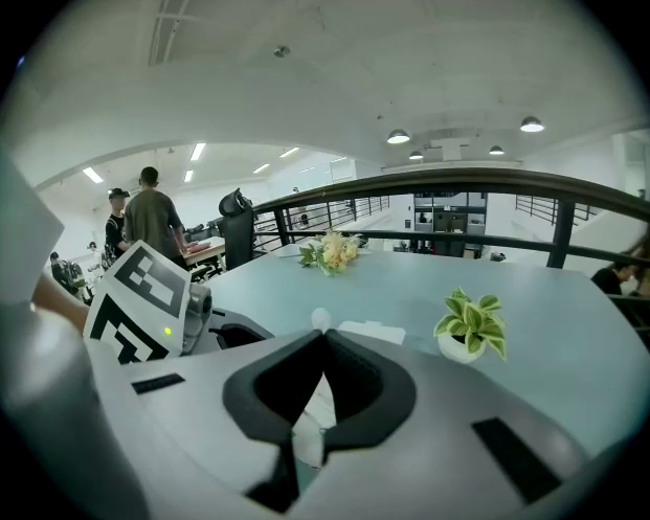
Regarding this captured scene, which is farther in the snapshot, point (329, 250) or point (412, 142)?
point (412, 142)

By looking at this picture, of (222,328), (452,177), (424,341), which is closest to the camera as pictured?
(222,328)

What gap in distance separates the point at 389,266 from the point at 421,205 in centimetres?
720.0

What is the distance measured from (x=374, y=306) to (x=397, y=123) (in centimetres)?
559.3

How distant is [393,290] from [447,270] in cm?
17.3

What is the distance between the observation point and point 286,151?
4620 millimetres

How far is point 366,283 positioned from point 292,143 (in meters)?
3.402

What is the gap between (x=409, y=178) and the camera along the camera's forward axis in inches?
18.21

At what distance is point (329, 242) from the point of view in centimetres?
45.3

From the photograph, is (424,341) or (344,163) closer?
(424,341)

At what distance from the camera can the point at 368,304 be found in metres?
0.289

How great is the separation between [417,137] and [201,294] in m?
6.684

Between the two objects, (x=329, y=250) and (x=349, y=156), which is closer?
(x=329, y=250)

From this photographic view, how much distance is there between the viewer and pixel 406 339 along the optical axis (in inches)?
7.85

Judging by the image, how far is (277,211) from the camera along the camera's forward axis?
0.994 m

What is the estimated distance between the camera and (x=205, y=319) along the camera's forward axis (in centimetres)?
12.4

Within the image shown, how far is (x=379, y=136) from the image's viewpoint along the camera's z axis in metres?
4.216

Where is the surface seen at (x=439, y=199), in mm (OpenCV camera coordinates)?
(4657, -2452, 5321)

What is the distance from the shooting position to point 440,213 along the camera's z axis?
5515 mm

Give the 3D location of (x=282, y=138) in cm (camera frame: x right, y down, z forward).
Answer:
(-82.4, -229.0, 247.2)

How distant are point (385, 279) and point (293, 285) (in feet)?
0.772

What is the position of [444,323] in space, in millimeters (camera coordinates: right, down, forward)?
(135, 74, 148)

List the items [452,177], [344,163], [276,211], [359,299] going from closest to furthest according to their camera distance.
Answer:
[359,299]
[452,177]
[276,211]
[344,163]
